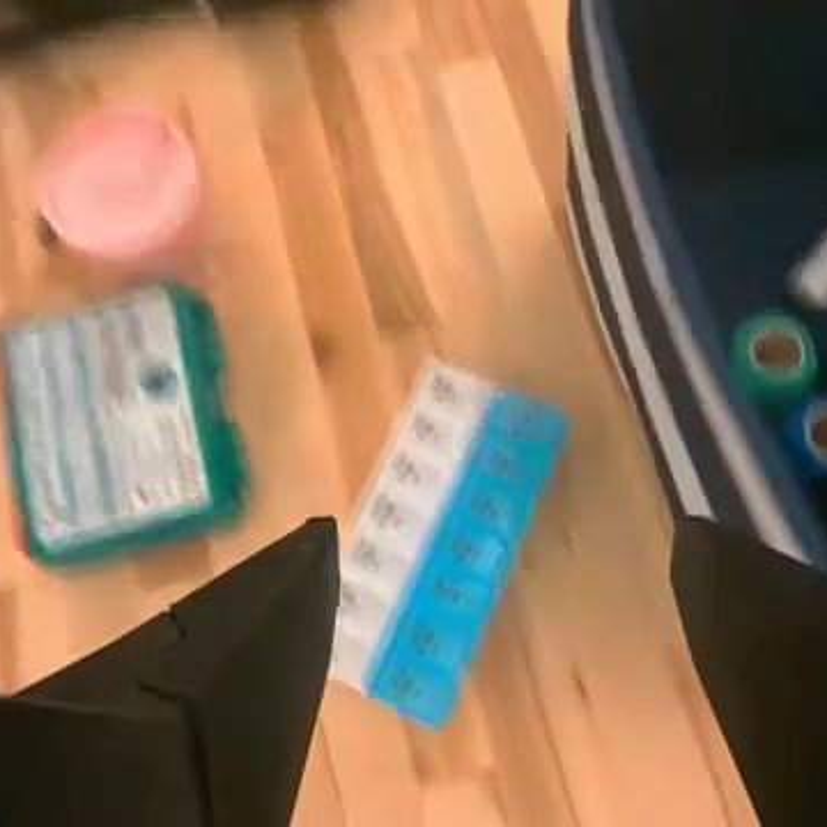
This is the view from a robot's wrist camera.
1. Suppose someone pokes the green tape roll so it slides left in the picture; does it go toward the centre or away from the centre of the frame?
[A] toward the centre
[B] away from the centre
A
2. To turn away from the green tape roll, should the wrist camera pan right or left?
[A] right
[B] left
B
